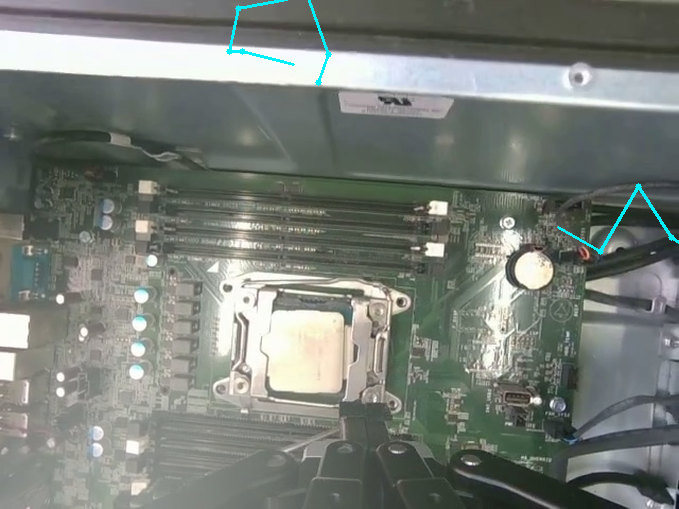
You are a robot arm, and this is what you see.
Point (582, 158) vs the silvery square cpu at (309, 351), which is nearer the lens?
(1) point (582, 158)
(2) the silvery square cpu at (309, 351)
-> (1)
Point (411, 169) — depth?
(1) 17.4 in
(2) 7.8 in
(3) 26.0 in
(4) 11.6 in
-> (2)
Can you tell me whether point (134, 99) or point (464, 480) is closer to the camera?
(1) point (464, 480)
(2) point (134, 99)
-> (1)
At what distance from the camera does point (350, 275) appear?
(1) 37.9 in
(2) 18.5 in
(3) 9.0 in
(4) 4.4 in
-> (3)
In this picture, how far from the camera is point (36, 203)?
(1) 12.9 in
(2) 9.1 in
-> (2)
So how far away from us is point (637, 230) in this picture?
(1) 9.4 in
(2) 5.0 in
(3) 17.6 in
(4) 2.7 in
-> (1)
